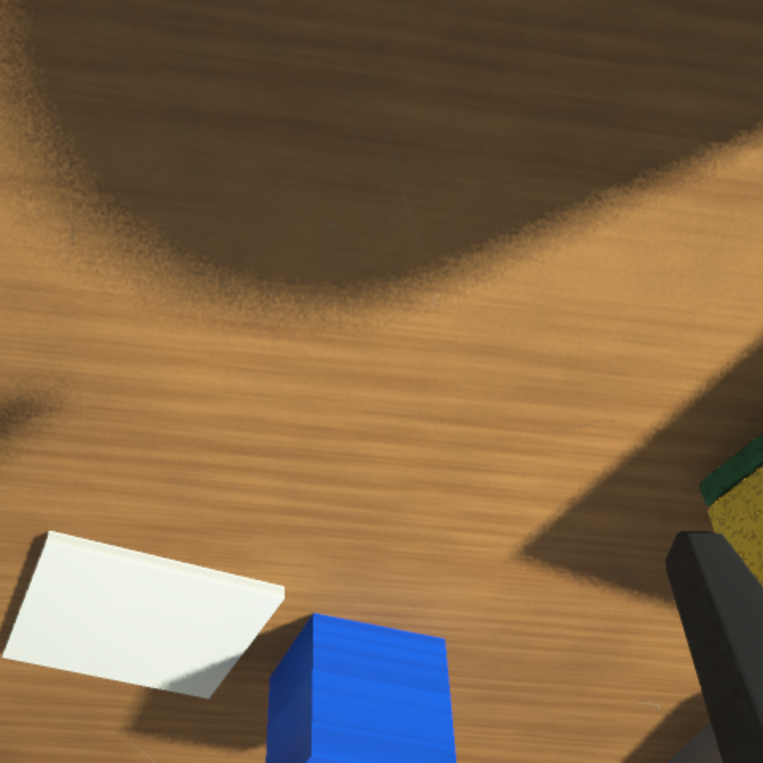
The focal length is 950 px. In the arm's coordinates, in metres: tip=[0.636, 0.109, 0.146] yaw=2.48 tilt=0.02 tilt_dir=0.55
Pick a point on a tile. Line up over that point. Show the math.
Tile: at (137, 617)
Where the gripper would land: (331, 145)
Error right in the image ≈ -0.050 m
Error up in the image ≈ -0.143 m
Image right, in the arm's axes = (cos(yaw), sin(yaw)) = (cos(2.48), sin(2.48)) = (-0.789, 0.614)
Image up, in the arm's axes = (-sin(yaw), cos(yaw)) = (-0.614, -0.789)
Move = error right × image right + error up × image up = -0.050 × (-0.789, 0.614) + (-0.143) × (-0.614, -0.789) = (0.127, 0.082) m
Goal = tip + move = (0.636, 0.109) + (0.127, 0.082) = (0.763, 0.191) m
Distance to move = √(0.127² + 0.082²) = 0.151 m
Already lined up (within 0.02 m)? 0.151 ≥ 0.02, so no
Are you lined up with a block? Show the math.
Block: at (360, 697)
Where the gripper would land: (331, 145)
Error right in the image ≈ 0.009 m
Error up in the image ≈ -0.149 m
Image right, in the arm's axes = (cos(yaw), sin(yaw)) = (cos(2.48), sin(2.48)) = (-0.789, 0.614)
Image up, in the arm's axes = (-sin(yaw), cos(yaw)) = (-0.614, -0.789)
Move = error right × image right + error up × image up = 0.009 × (-0.789, 0.614) + (-0.149) × (-0.614, -0.789) = (0.084, 0.123) m
Goal = tip + move = (0.636, 0.109) + (0.084, 0.123) = (0.720, 0.232) m
Distance to move = √(0.084² + 0.123²) = 0.149 m
Lined up (within 0.02 m)? 0.149 ≥ 0.02, so no
